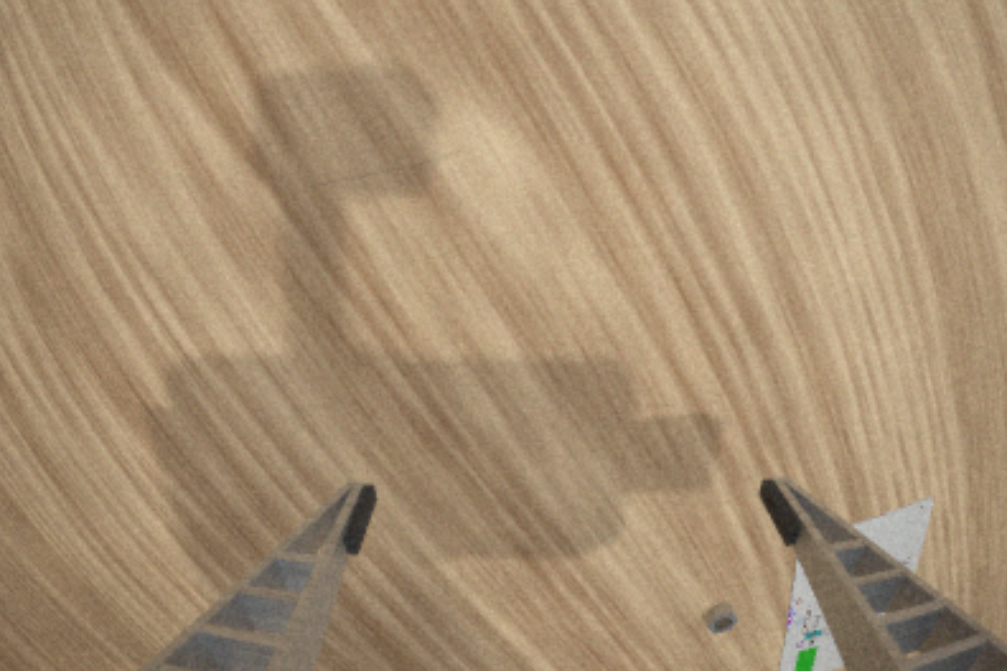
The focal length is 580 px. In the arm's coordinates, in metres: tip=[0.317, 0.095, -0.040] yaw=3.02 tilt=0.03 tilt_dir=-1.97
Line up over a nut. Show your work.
Nut: pixel (720, 618)
Spot straight below the gripper: (562, 416)
Gap right in the image ≈ 0.057 m
Gap up in the image ≈ -0.081 m
Image right, in the arm's axes = (cos(yaw), sin(yaw)) = (cos(3.02), sin(3.02)) = (-0.993, 0.121)
Image up, in the arm's axes = (-sin(yaw), cos(yaw)) = (-0.121, -0.993)
Move = gap right * image right + gap up * image up = 0.057 * (-0.993, 0.121) + (-0.081) * (-0.121, -0.993) = (-0.047, 0.087) m
Goal = tip + move = (0.317, 0.095) + (-0.047, 0.087) = (0.270, 0.182) m
Distance to move = sqrt((-0.047)^2 + 0.087^2) = 0.099 m
Lined up before the move (within 0.02 m)? 0.099 >= 0.02, so no
